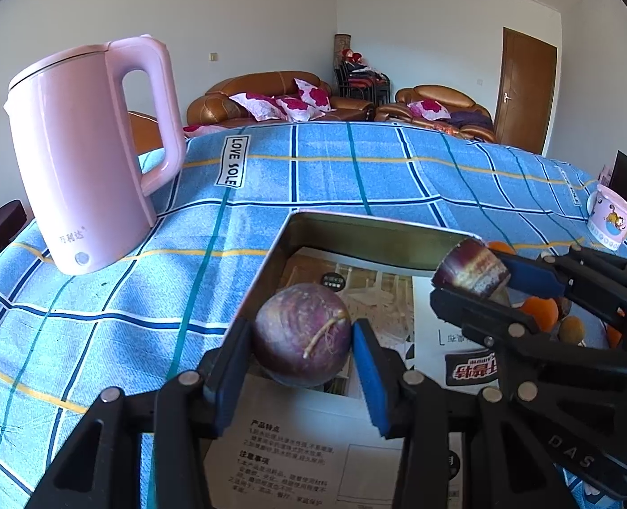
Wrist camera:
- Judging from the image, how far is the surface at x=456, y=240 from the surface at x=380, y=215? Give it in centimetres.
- 10.8 cm.
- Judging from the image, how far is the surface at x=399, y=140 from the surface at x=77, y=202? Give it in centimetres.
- 40.1 cm.
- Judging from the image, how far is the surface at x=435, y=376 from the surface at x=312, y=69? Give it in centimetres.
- 405.9 cm.
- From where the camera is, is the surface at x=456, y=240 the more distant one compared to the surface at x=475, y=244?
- Yep.
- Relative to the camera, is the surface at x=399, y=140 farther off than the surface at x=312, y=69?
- Nope.
